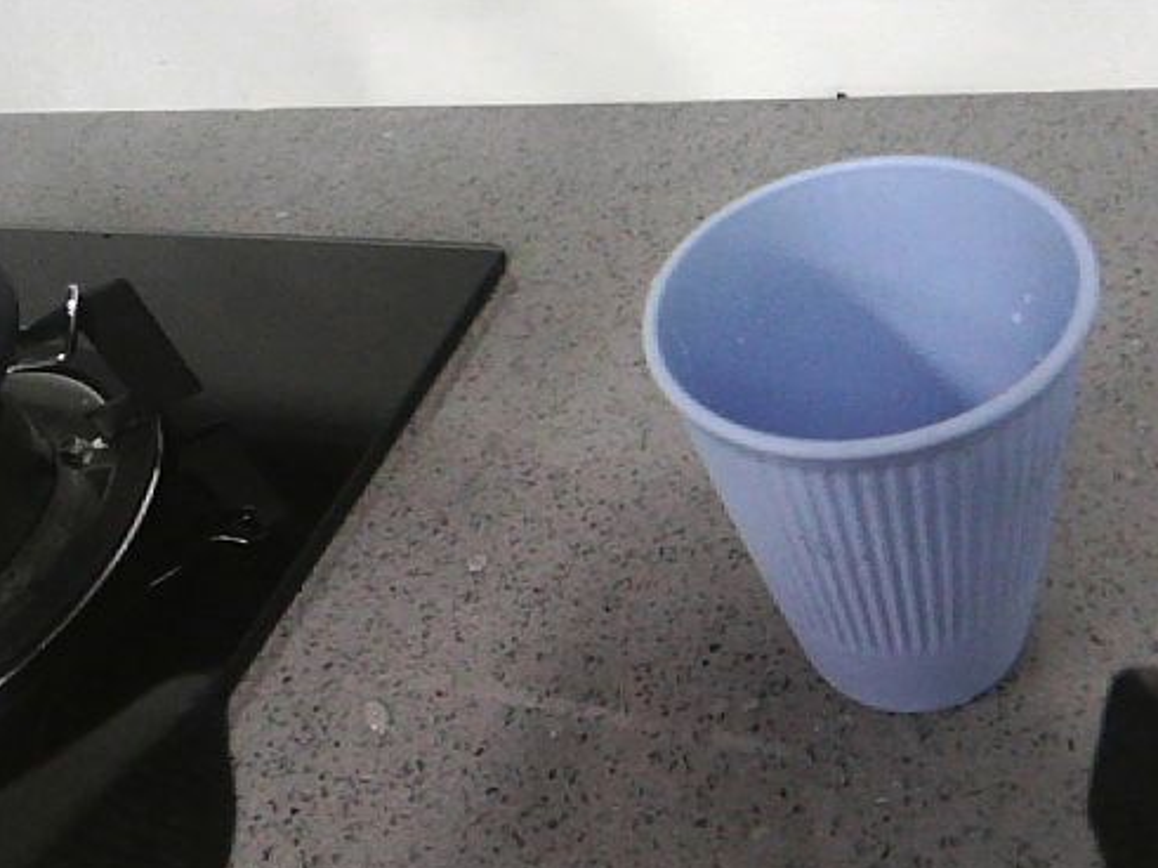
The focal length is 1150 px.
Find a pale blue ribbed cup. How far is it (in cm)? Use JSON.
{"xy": [869, 331], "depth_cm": 25.1}
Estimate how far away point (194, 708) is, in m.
0.10
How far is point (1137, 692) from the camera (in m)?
0.10
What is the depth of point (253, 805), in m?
0.30
